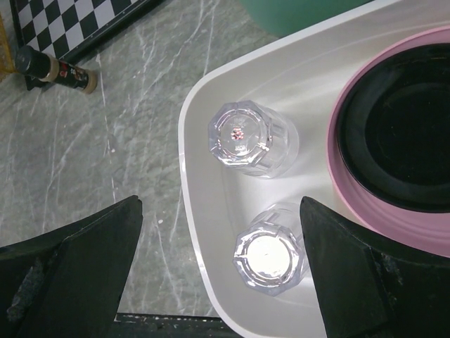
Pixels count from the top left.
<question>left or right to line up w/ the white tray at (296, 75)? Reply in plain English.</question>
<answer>Going by the photo, right.</answer>
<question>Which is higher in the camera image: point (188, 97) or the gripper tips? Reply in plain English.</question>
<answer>In the camera image, point (188, 97) appears higher than the gripper tips.</answer>
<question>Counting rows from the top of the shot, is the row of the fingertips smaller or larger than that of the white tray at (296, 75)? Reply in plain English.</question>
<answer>The row number is larger for the fingertips.</answer>
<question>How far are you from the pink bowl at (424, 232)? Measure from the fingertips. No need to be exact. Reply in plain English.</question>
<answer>Roughly 8 in.</answer>
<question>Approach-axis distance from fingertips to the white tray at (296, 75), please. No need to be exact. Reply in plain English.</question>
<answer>Approx. 8 in.</answer>
